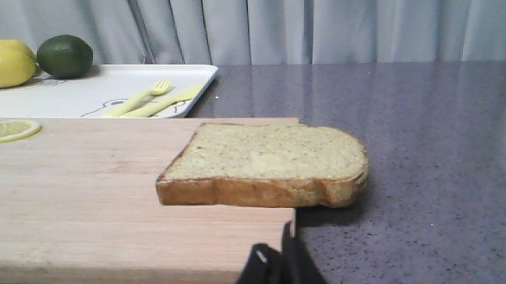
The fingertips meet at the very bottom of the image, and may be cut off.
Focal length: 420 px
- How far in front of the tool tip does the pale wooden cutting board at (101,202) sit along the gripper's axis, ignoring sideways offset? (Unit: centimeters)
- 16.4cm
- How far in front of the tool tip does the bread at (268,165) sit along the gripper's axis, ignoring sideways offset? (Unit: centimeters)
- 17.8cm
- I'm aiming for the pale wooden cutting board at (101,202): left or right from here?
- left
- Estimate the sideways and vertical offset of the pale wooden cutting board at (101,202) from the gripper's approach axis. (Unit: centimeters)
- 12.0cm to the left, then 6.1cm down
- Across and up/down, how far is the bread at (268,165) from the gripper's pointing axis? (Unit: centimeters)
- 0.6cm to the left, then 3.8cm down
